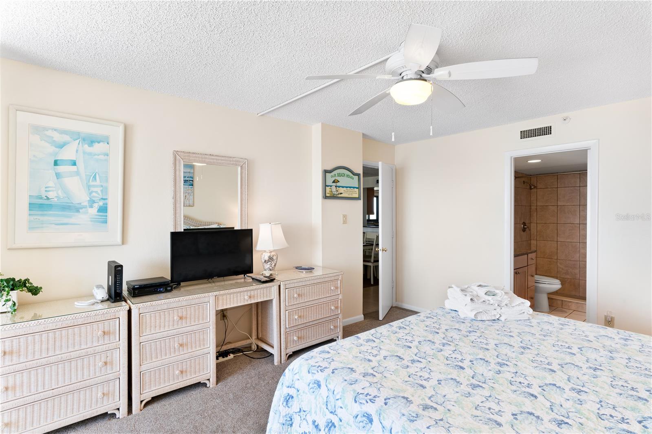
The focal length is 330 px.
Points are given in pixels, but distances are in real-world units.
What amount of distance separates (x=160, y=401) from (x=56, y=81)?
2468 millimetres

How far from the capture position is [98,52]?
6.98ft

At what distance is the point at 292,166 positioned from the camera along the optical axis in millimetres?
3750

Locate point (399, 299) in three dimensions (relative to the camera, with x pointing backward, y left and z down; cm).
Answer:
(-495, -111, 126)

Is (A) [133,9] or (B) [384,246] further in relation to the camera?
(B) [384,246]

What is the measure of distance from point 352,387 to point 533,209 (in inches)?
225

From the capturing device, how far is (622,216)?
3062 millimetres

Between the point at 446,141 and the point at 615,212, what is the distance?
1966mm

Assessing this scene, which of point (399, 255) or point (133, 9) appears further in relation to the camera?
point (399, 255)

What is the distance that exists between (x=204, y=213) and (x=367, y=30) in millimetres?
2097

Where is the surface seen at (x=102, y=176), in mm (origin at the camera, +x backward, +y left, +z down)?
(-2531, 1739, -312)

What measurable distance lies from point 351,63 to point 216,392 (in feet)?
8.72

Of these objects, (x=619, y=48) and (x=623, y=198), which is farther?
(x=623, y=198)

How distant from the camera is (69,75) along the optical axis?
243 centimetres

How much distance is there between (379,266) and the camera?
424cm

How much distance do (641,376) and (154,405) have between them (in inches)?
114

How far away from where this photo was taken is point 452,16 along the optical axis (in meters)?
1.72

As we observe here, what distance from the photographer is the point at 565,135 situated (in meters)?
3.38

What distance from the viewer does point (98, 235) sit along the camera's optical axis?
2529 mm

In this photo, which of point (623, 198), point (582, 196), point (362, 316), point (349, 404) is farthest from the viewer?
point (582, 196)

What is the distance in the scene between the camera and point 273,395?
8.37 ft

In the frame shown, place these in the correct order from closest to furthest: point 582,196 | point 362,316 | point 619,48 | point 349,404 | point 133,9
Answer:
point 349,404 → point 133,9 → point 619,48 → point 362,316 → point 582,196

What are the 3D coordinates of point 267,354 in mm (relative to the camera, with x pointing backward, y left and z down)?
(-3230, 576, 1363)
